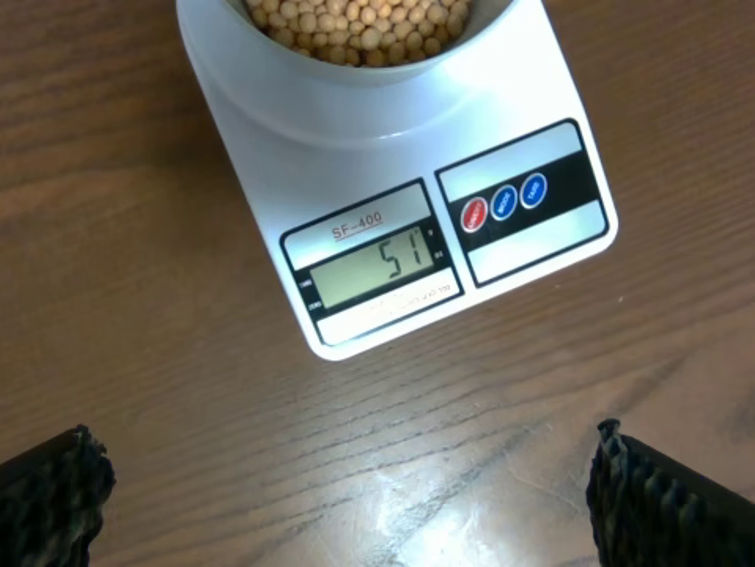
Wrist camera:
how far is the grey display near x=376, y=270 away from the gripper tips
I need it in meters.
=> 0.136 m
you're the gripper. is the scale near x=521, y=249 less than 0.29 m from your fingertips? (Y/N)
=> Y
How far forward until the jaws are level with the pale round bowl near x=364, y=33 in meters?
=> 0.141 m
